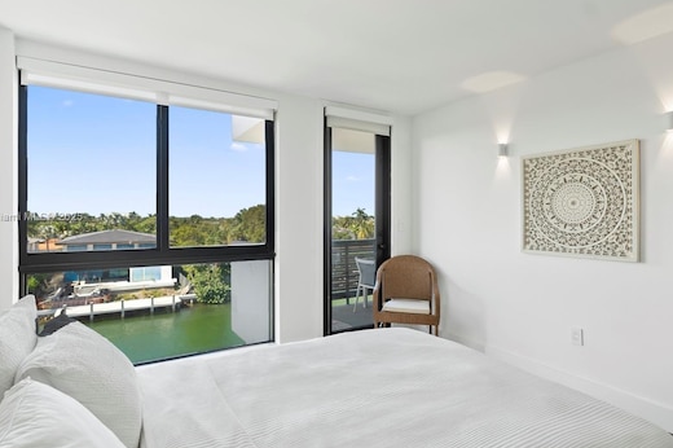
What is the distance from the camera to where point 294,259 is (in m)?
3.74

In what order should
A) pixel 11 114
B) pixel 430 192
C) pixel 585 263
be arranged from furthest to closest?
pixel 430 192 > pixel 585 263 > pixel 11 114

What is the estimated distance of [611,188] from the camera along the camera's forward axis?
2.80 meters

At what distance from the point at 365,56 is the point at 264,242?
6.12 feet

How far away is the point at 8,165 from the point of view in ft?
8.16

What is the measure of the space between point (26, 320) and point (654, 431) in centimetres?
221

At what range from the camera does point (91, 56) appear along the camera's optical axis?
2.77m

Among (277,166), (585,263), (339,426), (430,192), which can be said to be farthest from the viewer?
(430,192)

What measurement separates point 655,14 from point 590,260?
1.61 metres

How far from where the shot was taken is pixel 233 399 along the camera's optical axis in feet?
5.01

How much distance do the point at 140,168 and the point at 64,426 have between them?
8.67 ft

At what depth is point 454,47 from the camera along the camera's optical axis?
2.72 meters

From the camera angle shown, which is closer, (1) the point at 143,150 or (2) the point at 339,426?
(2) the point at 339,426

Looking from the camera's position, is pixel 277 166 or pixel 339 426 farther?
pixel 277 166

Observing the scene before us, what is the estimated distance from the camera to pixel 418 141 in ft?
14.6

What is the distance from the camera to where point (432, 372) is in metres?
1.80

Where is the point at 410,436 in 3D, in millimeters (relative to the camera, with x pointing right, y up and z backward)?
(237, -681, -1277)

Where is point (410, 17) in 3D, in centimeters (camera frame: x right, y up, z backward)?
(44, 121, -230)

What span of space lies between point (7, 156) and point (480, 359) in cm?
308

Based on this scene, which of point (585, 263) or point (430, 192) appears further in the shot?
point (430, 192)

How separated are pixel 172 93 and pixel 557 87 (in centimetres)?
305

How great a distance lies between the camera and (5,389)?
1053mm

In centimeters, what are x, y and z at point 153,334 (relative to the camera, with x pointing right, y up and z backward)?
(-155, -93, -332)
